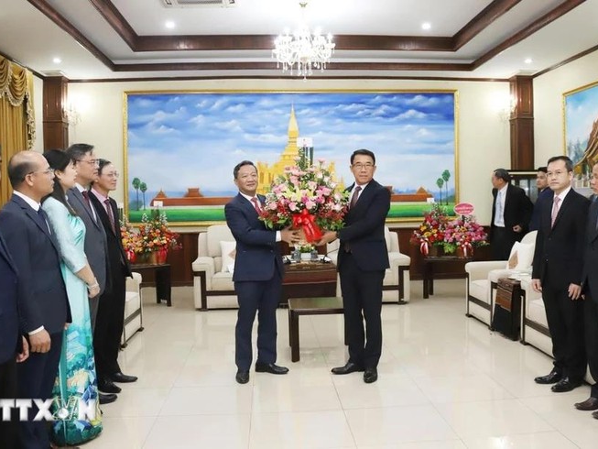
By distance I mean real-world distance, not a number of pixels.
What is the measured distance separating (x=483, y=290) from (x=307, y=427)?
145 inches

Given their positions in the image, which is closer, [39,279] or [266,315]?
[39,279]

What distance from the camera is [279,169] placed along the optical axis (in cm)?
982

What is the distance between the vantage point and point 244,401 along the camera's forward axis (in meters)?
4.24

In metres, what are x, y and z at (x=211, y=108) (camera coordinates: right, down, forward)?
(-1.48, -1.96, 9.71)

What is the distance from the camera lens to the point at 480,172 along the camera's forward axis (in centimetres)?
997

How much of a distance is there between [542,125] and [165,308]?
6725mm

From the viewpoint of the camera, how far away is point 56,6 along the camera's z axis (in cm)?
637

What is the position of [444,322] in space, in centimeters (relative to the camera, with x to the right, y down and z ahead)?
(175, 117, 682)

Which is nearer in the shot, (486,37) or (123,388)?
(123,388)

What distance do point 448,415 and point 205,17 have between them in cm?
583

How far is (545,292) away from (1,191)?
6431 mm

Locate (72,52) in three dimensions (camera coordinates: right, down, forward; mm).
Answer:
(-3041, -2310, 7771)

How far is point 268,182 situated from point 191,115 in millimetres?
1712

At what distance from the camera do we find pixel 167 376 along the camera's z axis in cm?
494

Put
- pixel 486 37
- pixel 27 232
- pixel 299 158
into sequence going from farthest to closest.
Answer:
pixel 486 37
pixel 299 158
pixel 27 232

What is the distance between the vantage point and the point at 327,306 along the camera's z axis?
211 inches

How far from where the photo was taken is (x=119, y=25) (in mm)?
7364

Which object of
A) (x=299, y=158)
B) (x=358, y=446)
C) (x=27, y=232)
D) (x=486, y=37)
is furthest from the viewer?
(x=486, y=37)

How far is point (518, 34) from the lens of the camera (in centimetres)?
757

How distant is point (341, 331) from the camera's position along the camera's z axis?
6478 millimetres

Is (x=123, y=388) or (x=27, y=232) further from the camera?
(x=123, y=388)

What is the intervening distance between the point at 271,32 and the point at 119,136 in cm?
327
